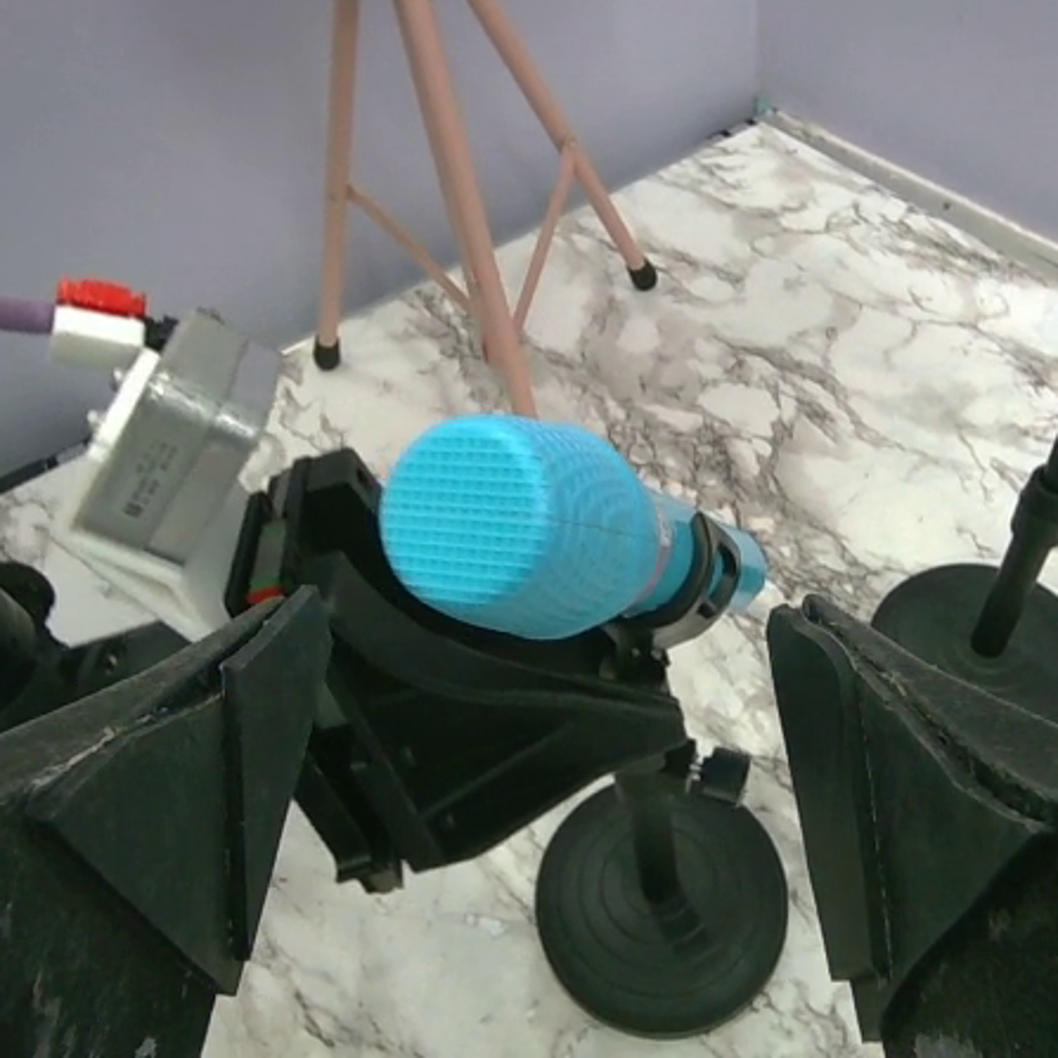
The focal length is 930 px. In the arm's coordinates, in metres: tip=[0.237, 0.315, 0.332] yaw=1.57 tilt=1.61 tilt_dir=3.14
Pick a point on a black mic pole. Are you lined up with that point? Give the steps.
Black mic pole: at (988, 626)
Going straight down, the gripper lands at: (653, 1052)
Gap right in the image ≈ 0.171 m
Gap up in the image ≈ 0.164 m
Image right, in the arm's axes = (cos(yaw), sin(yaw)) = (cos(1.57), sin(1.57)) = (0.001, 1.000)
Image up, in the arm's axes = (-sin(yaw), cos(yaw)) = (-1.000, 0.001)
Move = gap right × image right + gap up × image up = 0.171 × (0.001, 1.000) + 0.164 × (-1.000, 0.001) = (-0.164, 0.171) m
Goal = tip + move = (0.237, 0.315) + (-0.164, 0.171) = (0.073, 0.486) m
Distance to move = √((-0.164)² + 0.171²) = 0.237 m
Lined up (within 0.02 m)? 0.237 ≥ 0.02, so no
